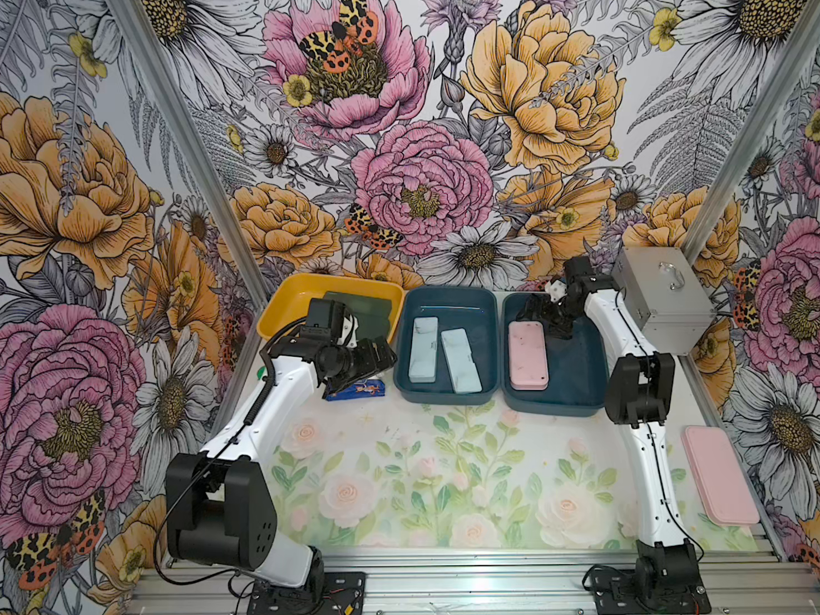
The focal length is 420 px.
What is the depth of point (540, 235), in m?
1.127
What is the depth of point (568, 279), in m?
0.956
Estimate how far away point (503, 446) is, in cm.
94.3
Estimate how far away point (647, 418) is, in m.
0.728
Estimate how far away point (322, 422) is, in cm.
99.0
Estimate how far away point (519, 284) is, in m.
1.259
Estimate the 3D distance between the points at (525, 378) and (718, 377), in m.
0.481
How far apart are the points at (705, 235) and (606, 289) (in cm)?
46.2
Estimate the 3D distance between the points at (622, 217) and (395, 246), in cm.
59.6
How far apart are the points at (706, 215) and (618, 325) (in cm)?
52.1
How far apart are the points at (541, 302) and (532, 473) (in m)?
0.391
